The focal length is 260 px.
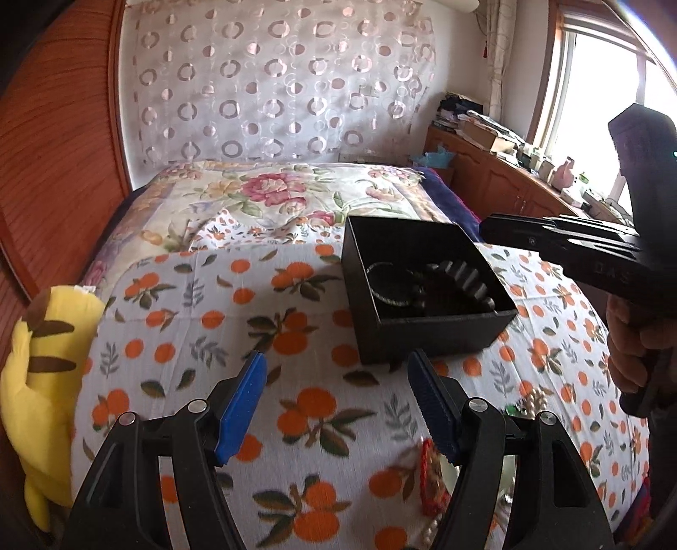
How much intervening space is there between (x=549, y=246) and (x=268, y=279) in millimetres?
233

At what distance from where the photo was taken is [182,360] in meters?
0.18

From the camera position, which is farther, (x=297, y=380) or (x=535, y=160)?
(x=535, y=160)

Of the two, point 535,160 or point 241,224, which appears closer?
point 241,224

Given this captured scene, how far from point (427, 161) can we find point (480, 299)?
67.62 inches

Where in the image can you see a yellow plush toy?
(38, 363)

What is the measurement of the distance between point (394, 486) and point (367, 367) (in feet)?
0.31

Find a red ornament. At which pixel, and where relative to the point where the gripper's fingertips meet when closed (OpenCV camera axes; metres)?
(431,478), offset (0.058, 0.082, -0.009)

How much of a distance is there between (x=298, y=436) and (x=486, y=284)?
204mm

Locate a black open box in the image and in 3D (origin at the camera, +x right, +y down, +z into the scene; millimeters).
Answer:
(423, 291), at (80, 3, 237)

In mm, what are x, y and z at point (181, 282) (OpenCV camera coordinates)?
(-161, -6, 233)

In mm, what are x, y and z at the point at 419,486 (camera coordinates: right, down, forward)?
(55, 133, 130)

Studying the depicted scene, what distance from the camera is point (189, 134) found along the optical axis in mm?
1451

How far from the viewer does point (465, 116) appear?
1.46 meters

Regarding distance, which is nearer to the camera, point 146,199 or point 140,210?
point 140,210

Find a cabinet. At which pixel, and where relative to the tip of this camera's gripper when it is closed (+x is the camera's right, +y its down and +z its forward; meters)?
(499, 181), offset (1.013, -0.700, 1.173)

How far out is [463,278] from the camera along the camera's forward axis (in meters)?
0.23

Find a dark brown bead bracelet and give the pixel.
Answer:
[458, 281]

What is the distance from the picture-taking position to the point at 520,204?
3.893 feet

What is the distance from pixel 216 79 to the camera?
1.22 m

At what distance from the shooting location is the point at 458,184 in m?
1.67

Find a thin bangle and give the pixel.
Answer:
(387, 285)

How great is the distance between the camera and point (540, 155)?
1186 millimetres
